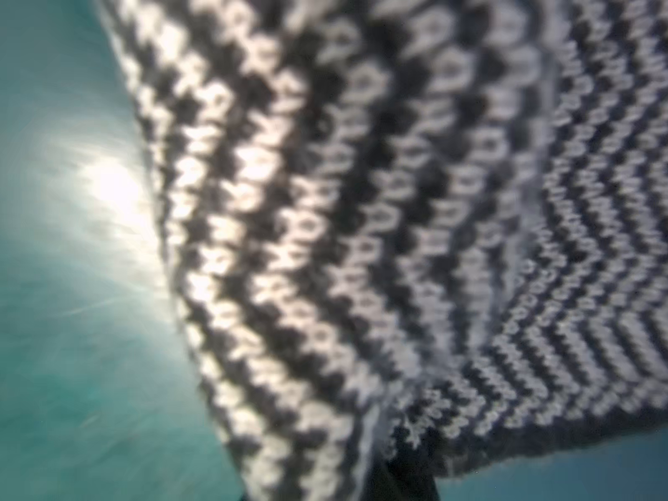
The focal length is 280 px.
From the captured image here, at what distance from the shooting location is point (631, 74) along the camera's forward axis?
0.081m

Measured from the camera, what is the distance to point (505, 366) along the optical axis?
0.321 feet

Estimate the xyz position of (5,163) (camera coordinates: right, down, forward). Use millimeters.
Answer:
(-93, -23, 71)

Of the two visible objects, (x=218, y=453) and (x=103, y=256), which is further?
(x=218, y=453)

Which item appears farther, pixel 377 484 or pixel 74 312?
pixel 74 312

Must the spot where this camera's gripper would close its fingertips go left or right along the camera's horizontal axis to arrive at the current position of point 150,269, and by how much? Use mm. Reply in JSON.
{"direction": "left", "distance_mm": 52}

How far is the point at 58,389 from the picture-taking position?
3.59 inches

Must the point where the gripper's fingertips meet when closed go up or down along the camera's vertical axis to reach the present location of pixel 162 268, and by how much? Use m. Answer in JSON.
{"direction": "up", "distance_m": 0.042}

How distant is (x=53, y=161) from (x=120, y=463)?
0.104 meters

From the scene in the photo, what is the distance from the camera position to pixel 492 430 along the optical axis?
0.332 ft

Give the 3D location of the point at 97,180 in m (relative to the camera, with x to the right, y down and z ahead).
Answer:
(-0.070, -0.019, 0.076)

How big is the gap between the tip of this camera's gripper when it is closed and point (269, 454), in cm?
3.9

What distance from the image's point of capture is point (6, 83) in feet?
0.218

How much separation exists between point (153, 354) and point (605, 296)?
150 mm

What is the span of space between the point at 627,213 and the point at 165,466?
0.178 m

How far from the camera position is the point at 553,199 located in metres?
0.087

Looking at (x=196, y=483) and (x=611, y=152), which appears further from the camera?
(x=196, y=483)

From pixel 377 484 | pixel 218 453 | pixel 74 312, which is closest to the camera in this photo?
pixel 377 484

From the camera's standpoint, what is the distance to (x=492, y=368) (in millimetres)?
97

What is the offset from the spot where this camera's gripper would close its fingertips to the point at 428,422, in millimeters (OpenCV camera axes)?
(38, 5, 0)

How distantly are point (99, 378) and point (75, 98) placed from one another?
8.4cm

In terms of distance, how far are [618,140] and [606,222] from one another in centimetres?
2.2

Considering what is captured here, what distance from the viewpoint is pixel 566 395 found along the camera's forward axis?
10.2cm

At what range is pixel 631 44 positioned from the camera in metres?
0.079

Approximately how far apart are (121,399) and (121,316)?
3.1 centimetres

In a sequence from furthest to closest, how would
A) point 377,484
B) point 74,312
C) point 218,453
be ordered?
point 218,453 → point 74,312 → point 377,484

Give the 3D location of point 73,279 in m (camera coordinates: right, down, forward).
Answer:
(-0.082, 0.008, 0.082)
